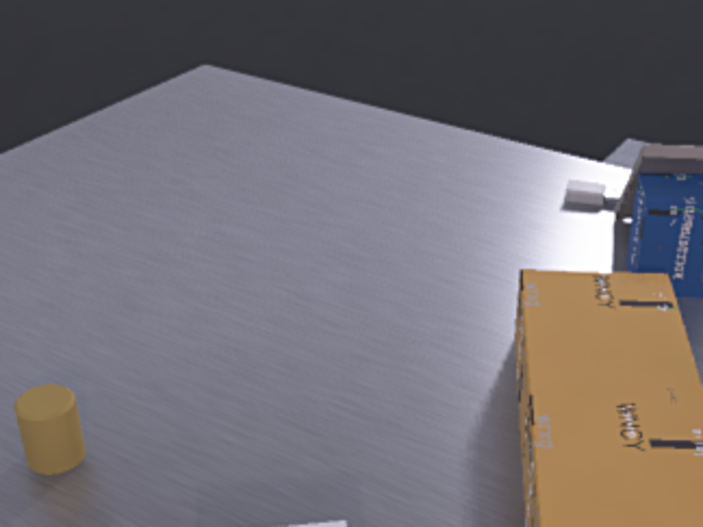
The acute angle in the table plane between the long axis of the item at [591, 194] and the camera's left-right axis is 17 deg.
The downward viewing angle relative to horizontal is 30 deg.
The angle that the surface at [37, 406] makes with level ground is 2 deg.
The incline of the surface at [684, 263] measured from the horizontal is 90 deg.
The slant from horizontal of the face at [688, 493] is 0 deg.
